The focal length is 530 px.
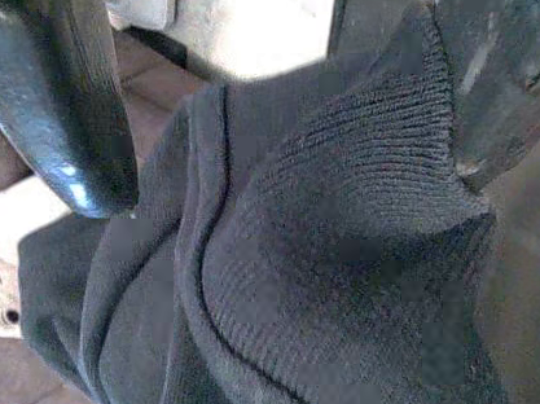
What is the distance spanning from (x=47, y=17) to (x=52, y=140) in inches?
0.72

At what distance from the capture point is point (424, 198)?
0.085 m

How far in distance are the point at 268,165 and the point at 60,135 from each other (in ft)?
0.112

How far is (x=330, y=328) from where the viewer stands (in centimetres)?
8.1

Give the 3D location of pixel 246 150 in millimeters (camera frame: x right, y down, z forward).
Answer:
(-5, -10, 104)

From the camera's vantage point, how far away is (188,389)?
98 mm

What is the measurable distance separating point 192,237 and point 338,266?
0.030 m

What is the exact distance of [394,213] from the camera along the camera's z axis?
0.086 meters

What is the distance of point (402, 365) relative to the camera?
0.263 feet

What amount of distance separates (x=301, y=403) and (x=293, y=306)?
1.5cm

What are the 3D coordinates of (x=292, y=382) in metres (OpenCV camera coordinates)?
(0.003, 0.028, 0.080)

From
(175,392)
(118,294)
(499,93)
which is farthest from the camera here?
(118,294)

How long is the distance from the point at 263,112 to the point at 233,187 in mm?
20

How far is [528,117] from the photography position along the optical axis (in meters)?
0.071

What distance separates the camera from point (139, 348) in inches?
5.20

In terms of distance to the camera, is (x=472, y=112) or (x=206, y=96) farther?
(x=206, y=96)

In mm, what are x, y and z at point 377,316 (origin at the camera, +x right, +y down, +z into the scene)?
(17, 18, 82)

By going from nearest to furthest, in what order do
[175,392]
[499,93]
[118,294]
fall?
[499,93] → [175,392] → [118,294]

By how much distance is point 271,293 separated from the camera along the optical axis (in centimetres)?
8.2

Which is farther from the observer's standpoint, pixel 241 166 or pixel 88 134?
pixel 241 166

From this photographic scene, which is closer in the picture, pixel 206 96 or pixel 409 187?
pixel 409 187

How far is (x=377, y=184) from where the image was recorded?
85 mm
